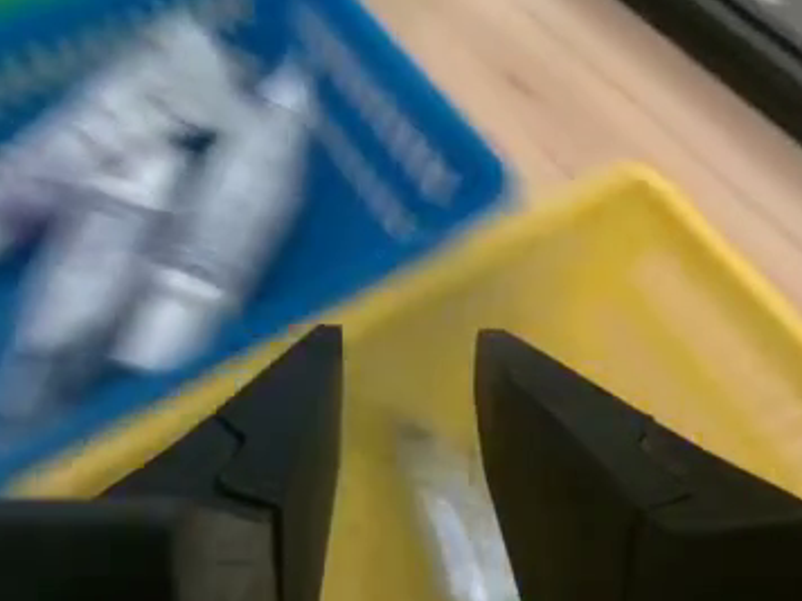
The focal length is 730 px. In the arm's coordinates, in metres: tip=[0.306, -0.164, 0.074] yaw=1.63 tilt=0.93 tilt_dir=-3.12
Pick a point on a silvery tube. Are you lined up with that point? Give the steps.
Silvery tube: pixel (453, 509)
Going straight down, the gripper lands at: (382, 489)
Offset right in the picture ≈ 0.016 m
Offset up in the picture ≈ -0.008 m
Picture right, in the arm's axes = (cos(yaw), sin(yaw)) = (cos(1.63), sin(1.63)) = (-0.059, 0.998)
Picture up, in the arm's axes = (-sin(yaw), cos(yaw)) = (-0.998, -0.059)
Move = offset right × picture right + offset up × picture up = 0.016 × (-0.059, 0.998) + (-0.008) × (-0.998, -0.059) = (0.007, 0.016) m
New position = tip + move = (0.306, -0.164) + (0.007, 0.016) = (0.313, -0.148) m
Length of the move = √(0.007² + 0.016²) = 0.017 m
Lined up (within 0.02 m)? 0.017 < 0.02, so yes
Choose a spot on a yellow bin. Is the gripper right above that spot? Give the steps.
Yellow bin: pixel (722, 338)
Going straight down, the gripper lands at: (382, 489)
Offset right in the picture ≈ 0.075 m
Offset up in the picture ≈ 0.025 m
Picture right, in the arm's axes = (cos(yaw), sin(yaw)) = (cos(1.63), sin(1.63)) = (-0.059, 0.998)
Picture up, in the arm's axes = (-sin(yaw), cos(yaw)) = (-0.998, -0.059)
Move = offset right × picture right + offset up × picture up = 0.075 × (-0.059, 0.998) + 0.025 × (-0.998, -0.059) = (-0.029, 0.073) m
New position = tip + move = (0.306, -0.164) + (-0.029, 0.073) = (0.277, -0.091) m
Length of the move = √((-0.029)² + 0.073²) = 0.079 m
Lined up (within 0.02 m)? 0.079 ≥ 0.02, so no
